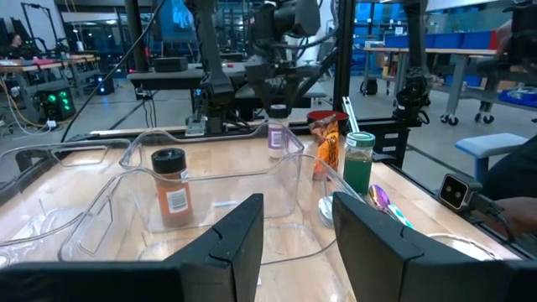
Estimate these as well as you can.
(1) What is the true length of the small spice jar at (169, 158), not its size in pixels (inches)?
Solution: 4.4
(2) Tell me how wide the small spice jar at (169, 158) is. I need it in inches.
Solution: 1.6
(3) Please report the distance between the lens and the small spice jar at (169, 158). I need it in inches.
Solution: 14.3
